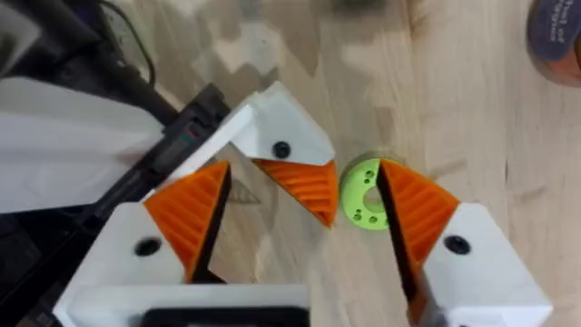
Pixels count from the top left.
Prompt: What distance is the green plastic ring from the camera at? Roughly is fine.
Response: From the lens, the green plastic ring is about 0.37m away.

